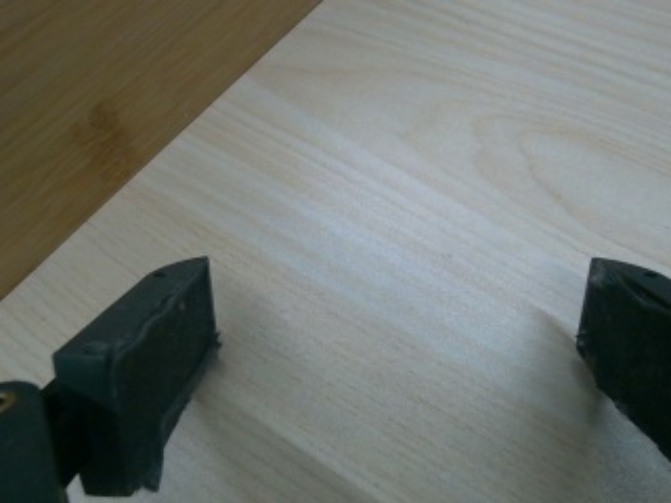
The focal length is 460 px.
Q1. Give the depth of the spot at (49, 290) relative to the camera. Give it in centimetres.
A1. Roughly 11.1 cm.

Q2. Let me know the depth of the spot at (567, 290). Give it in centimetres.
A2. I'd estimate 10.4 cm.

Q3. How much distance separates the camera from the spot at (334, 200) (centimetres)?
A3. That's 12.0 cm.

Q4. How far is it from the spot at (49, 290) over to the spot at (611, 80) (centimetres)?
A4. Close to 16.9 cm.

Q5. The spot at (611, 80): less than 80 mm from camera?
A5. Nope.

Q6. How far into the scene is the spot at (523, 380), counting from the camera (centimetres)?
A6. Maybe 9.4 cm.

